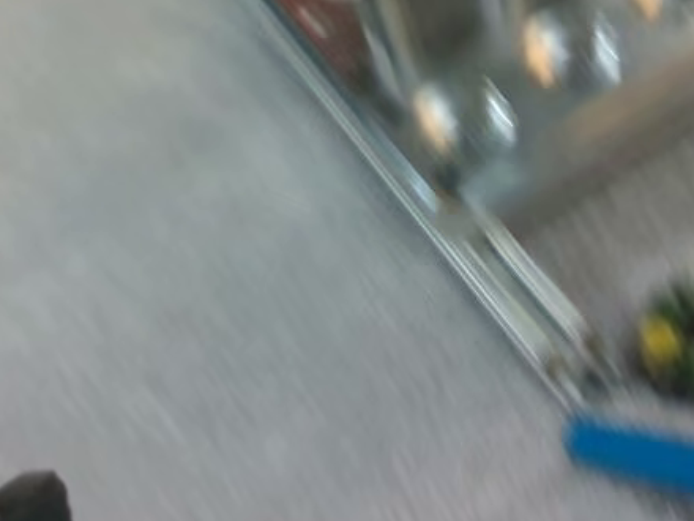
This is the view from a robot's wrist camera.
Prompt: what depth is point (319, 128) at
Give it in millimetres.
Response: 444

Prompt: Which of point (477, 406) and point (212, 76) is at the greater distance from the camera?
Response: point (212, 76)

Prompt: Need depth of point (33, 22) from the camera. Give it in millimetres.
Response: 533

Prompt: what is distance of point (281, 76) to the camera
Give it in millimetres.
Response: 467

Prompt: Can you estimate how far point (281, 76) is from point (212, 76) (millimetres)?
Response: 37

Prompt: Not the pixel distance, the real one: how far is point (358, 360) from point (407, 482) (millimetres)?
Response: 53

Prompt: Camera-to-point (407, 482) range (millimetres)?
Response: 351

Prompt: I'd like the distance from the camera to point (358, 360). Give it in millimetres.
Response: 380

